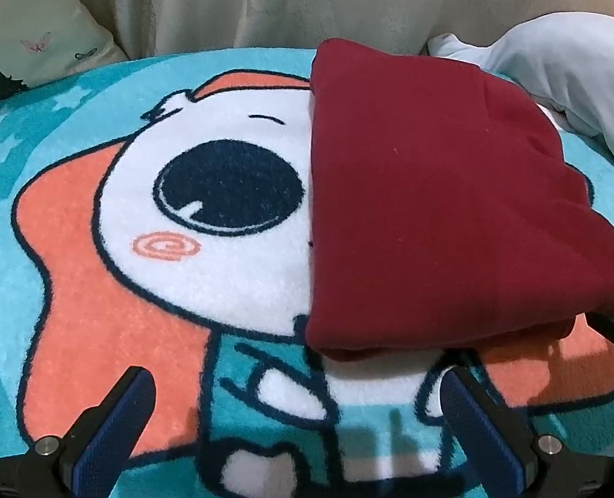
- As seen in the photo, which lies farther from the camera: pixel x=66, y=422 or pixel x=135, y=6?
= pixel x=135, y=6
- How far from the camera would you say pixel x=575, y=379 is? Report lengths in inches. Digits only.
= 7.1
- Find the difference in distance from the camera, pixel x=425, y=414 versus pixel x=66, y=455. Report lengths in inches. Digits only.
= 4.6
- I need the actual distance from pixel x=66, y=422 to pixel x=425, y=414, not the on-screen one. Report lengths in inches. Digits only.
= 8.5
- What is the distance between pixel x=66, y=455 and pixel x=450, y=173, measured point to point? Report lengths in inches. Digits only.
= 7.4
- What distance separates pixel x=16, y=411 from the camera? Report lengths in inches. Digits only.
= 6.2
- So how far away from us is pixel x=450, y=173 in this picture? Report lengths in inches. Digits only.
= 6.5
